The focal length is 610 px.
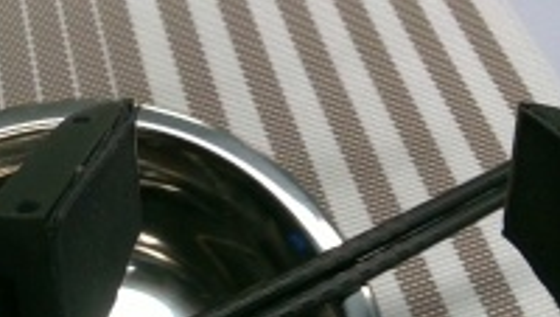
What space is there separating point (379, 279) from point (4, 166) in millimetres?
114

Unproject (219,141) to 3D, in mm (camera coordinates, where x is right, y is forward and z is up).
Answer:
(-15, 151, 4)

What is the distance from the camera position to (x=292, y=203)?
5.77 inches

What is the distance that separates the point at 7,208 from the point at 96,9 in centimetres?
17.6

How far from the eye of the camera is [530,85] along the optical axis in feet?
0.761

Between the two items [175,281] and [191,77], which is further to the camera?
[191,77]

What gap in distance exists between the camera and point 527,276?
19.9cm

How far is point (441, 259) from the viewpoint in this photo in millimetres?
198

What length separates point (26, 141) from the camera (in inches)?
5.87

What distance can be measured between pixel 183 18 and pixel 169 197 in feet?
0.306

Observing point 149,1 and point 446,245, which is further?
point 149,1

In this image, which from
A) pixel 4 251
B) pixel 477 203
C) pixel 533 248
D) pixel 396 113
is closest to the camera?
pixel 4 251

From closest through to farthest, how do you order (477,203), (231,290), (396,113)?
(477,203) < (231,290) < (396,113)

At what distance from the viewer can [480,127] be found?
0.726ft

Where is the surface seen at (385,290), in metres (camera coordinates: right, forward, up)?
(0.032, 0.192, -0.040)

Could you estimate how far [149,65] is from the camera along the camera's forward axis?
220 millimetres

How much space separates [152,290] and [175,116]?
0.179ft

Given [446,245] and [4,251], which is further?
[446,245]

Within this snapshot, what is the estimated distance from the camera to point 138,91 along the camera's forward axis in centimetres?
21.5

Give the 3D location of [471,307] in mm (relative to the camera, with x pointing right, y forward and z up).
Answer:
(59, 193, -46)

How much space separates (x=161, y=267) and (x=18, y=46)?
4.07 inches

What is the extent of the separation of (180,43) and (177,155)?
0.275 ft

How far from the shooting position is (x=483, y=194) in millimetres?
137
